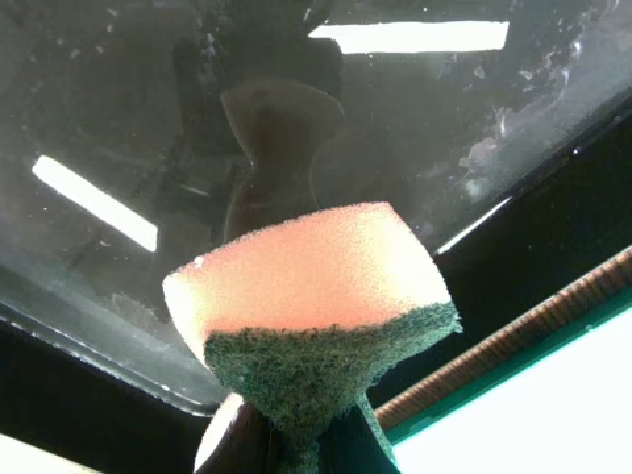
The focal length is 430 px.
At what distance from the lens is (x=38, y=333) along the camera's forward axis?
16.4 centimetres

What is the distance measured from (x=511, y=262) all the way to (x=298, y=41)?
0.097 m

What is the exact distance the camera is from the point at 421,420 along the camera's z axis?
0.695 feet

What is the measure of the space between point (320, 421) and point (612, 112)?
0.139 meters

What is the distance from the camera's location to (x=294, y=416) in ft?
0.232

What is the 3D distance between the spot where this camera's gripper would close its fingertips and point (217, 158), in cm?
7.7

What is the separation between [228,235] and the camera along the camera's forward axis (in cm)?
15.2

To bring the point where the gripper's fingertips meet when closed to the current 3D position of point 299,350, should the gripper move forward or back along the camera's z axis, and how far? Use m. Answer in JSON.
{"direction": "back", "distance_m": 0.028}

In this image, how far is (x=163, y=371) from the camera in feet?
0.605

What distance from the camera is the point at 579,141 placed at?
146mm

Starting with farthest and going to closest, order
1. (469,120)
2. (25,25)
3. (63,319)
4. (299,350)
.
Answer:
(63,319) → (469,120) → (25,25) → (299,350)

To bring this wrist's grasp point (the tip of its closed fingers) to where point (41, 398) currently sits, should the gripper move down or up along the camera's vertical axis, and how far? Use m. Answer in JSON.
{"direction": "down", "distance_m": 0.026}

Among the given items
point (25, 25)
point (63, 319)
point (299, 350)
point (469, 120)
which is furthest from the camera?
point (63, 319)

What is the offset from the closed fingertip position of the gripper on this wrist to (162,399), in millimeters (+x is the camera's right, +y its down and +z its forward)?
(-64, 40, 95)

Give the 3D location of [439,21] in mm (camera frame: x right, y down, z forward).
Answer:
(35, -61, 123)

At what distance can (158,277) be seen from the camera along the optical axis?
0.158 m

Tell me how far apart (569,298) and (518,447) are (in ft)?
0.342

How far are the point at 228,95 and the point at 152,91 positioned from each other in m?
0.022

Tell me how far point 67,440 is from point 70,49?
0.440ft

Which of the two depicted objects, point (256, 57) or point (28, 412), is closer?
point (256, 57)

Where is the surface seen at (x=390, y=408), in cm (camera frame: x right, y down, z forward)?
(3.7, 8.6, 21.5)

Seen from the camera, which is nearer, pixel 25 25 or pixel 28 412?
pixel 25 25

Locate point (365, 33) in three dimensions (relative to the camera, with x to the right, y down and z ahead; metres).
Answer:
(0.014, -0.058, 0.122)

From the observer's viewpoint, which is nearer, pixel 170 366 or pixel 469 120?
pixel 469 120

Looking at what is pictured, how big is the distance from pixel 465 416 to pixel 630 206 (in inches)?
5.33

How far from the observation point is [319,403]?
0.235 feet

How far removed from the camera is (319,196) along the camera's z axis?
148 mm
